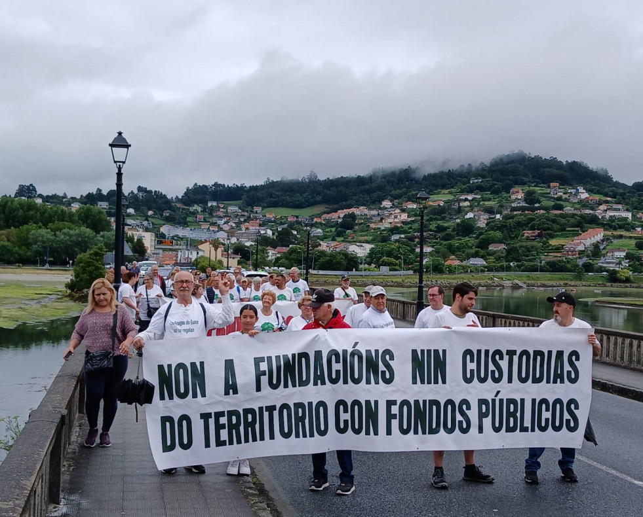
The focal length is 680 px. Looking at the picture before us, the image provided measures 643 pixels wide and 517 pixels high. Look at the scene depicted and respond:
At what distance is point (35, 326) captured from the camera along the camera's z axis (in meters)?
32.0

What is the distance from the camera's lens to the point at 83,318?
23.0ft

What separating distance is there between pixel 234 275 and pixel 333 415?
13.4 meters

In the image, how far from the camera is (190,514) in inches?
211

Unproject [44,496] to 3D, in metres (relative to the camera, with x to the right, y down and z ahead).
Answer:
(-2.01, 1.73, 4.94)

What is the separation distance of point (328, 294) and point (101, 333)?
7.83ft

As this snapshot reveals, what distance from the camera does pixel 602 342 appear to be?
15641 millimetres

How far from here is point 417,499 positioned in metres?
6.14

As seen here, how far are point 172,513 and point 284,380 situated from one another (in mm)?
1535

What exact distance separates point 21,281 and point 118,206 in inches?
2405

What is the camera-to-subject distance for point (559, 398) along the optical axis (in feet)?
22.1

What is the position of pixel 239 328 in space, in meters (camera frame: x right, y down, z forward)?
(-1.25, 1.07, 10.39)

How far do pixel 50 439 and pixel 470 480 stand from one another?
3929 millimetres

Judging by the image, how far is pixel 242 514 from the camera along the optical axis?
215 inches

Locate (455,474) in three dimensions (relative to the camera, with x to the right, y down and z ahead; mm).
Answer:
(1371, 2215, 6977)

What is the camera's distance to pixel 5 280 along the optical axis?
72.0 m

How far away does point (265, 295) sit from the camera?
837 cm

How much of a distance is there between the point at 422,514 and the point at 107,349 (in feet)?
11.4
